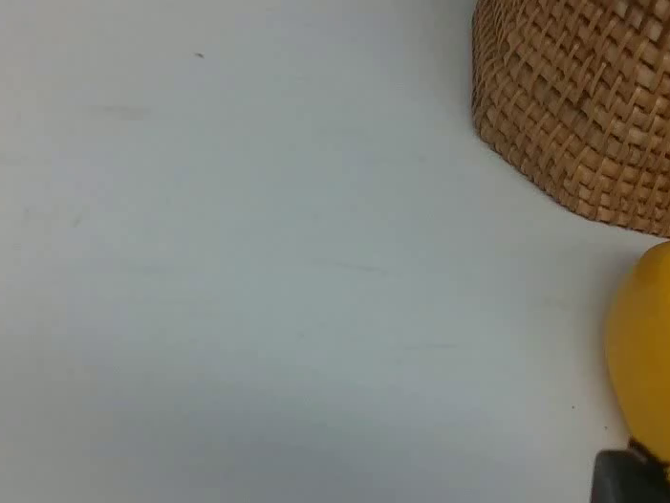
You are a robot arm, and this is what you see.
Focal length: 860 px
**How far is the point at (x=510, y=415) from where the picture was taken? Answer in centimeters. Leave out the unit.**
25.4

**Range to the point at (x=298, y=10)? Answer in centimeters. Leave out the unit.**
38.8

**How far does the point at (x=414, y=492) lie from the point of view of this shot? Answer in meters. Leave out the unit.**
0.228

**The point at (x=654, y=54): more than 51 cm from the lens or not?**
no

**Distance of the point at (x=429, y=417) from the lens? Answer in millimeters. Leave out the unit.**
247

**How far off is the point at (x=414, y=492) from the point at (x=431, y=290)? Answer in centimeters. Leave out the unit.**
7.7

